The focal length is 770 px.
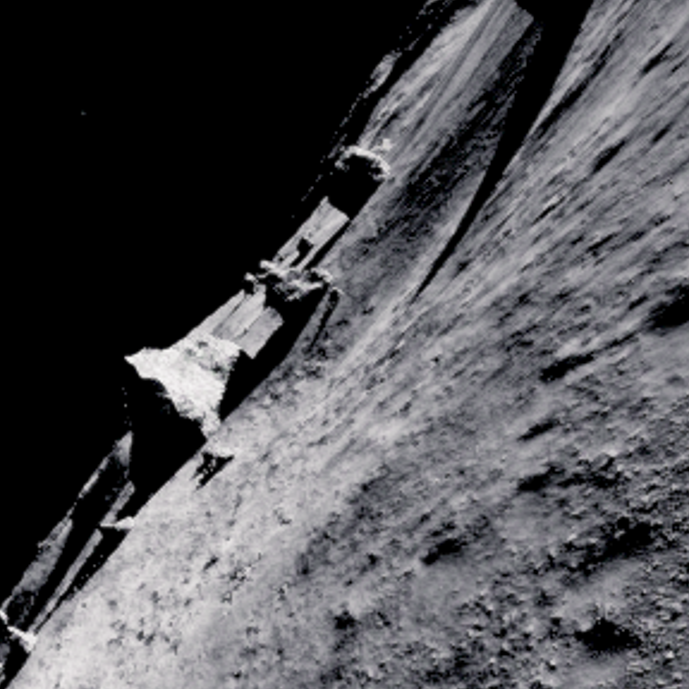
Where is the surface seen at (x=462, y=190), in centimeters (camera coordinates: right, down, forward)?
(576, -702, 3955)

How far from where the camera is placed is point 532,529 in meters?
8.34

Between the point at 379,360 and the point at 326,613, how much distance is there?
15689 mm

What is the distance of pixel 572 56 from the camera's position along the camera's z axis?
32.6m

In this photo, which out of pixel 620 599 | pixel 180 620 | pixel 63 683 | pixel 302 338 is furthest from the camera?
pixel 302 338

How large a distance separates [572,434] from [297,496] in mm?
12845

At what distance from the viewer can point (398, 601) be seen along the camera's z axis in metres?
9.97

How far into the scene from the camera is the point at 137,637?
81.6 feet

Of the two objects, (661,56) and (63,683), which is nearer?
(661,56)

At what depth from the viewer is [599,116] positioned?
19571 millimetres

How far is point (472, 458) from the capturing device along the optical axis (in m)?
11.3

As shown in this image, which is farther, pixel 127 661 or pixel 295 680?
pixel 127 661

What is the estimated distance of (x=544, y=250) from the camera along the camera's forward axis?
1573 cm

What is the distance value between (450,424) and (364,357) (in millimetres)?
19320

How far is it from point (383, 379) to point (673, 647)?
17.3 m

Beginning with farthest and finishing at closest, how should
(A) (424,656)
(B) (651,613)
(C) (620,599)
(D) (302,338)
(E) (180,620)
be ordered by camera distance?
(D) (302,338) > (E) (180,620) > (A) (424,656) > (C) (620,599) > (B) (651,613)

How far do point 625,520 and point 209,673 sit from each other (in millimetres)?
11277

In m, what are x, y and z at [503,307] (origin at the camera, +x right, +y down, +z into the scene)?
(3.13, -0.60, 15.50)

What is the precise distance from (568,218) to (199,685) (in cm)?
1210

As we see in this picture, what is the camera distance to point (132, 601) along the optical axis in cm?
3124

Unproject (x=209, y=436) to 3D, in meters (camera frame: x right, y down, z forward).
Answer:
(-9.07, 6.44, 51.44)

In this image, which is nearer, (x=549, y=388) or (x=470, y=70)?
(x=549, y=388)

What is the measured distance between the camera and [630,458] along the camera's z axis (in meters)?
7.68
